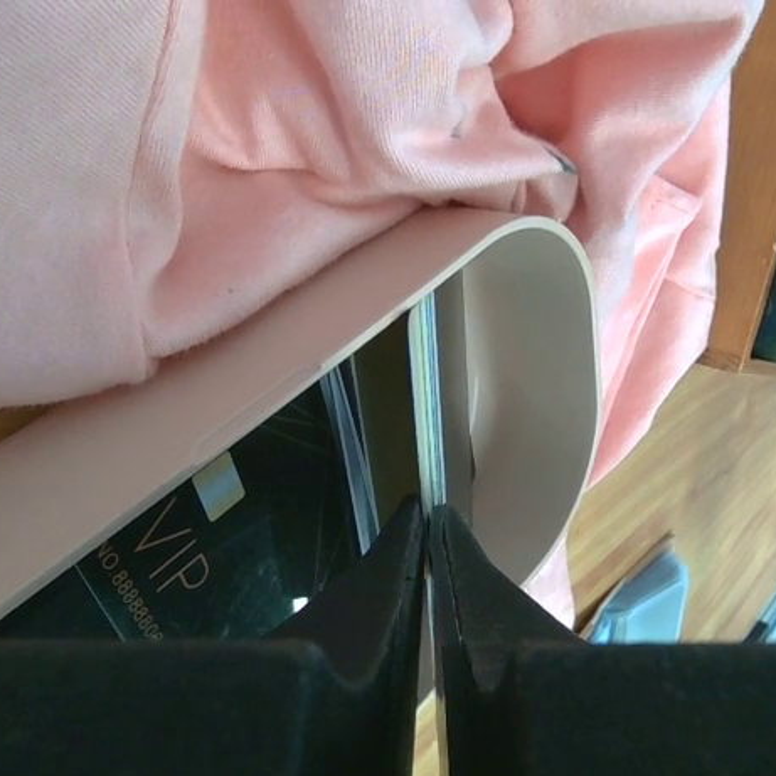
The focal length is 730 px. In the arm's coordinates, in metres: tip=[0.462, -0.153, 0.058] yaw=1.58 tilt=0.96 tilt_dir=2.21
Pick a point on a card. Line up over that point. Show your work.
Card: pixel (426, 421)
Where the gripper would land: (369, 476)
Offset right in the image ~ 0.019 m
Offset up in the image ~ 0.007 m
Image right, in the arm's axes = (cos(yaw), sin(yaw)) = (cos(1.58), sin(1.58)) = (-0.009, 1.000)
Image up, in the arm's axes = (-sin(yaw), cos(yaw)) = (-1.000, -0.009)
Move = offset right * image right + offset up * image up = 0.019 * (-0.009, 1.000) + 0.007 * (-1.000, -0.009) = (-0.007, 0.019) m
Target = tip + move = (0.462, -0.153) + (-0.007, 0.019) = (0.455, -0.134) m
Length of the move = sqrt((-0.007)**2 + 0.019**2) = 0.02025 m
Lined up before the move (within 0.02 m)? 0.02025 >= 0.02, so no
